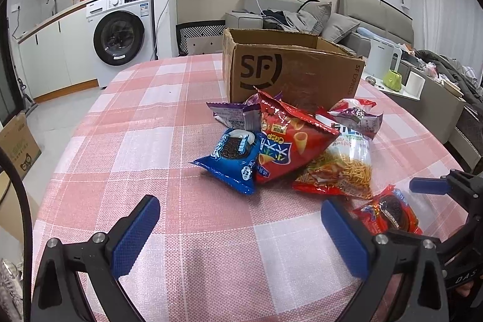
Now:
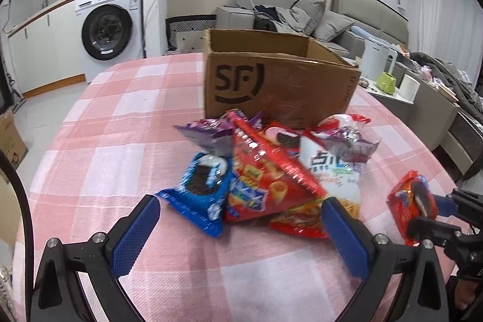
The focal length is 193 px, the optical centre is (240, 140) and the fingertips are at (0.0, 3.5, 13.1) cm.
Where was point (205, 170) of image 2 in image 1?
[235, 140]
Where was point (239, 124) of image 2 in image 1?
[265, 96]
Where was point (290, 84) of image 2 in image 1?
[304, 72]
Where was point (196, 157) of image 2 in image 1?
[226, 131]
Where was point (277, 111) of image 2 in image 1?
[293, 97]
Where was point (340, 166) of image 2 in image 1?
[352, 133]
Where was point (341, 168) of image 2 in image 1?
[352, 135]
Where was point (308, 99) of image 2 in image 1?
[320, 87]
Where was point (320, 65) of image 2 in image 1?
[329, 55]
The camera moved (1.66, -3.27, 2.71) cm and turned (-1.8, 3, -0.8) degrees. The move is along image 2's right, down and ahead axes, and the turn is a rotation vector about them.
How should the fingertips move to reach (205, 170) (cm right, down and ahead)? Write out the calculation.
Match in image 1: (235, 140)
Lens distortion: small
Corrected for the turn = (235, 140) rotated by (1.8, -3, 0.8) degrees = (225, 134)
Shift in y = 134 - 170 = -36 px
Pixels from centre = 134 - 140 = -6 px
Depth = (focal length * move down - pixels from centre * move ahead) / shift = (193 * (-3.27) - (-6) * 2.71) / (-36) = (-631.11 - (-16.26)) / (-36) = -614.85 / (-36) = 17.1 cm
Right of the camera = (x - centre x) * depth / focal length = (205 - 240) * 17.1 / 193 = -3.1 cm
Down from the camera = (y - centre y) * depth / focal length = (170 - 140) * 17.1 / 193 = 2.7 cm
Offset = (right, down, depth) - fingertips = (-3.1, 2.7, 17.1) - (0.0, 3.5, 13.1) = (-3.1, -0.8, 4.0) cm
Would closing now pinch that exact spot? no
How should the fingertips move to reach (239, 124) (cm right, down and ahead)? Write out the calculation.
Match in image 1: (265, 96)
Lens distortion: small
Corrected for the turn = (265, 96) rotated by (1.8, -3, 0.8) degrees = (256, 90)
Shift in y = 90 - 124 = -34 px
Pixels from centre = 90 - 140 = -50 px
Depth = (focal length * move down - pixels from centre * move ahead) / shift = (193 * (-3.27) - (-50) * 2.71) / (-34) = (-631.11 - (-135.5)) / (-34) = -495.61 / (-34) = 14.6 cm
Right of the camera = (x - centre x) * depth / focal length = (239 - 240) * 14.6 / 193 = -0.1 cm
Down from the camera = (y - centre y) * depth / focal length = (124 - 140) * 14.6 / 193 = -1.2 cm
Offset = (right, down, depth) - fingertips = (-0.1, -1.2, 14.6) - (0.0, 3.5, 13.1) = (-0.1, -4.7, 1.5) cm
Would closing now pinch that exact spot? no
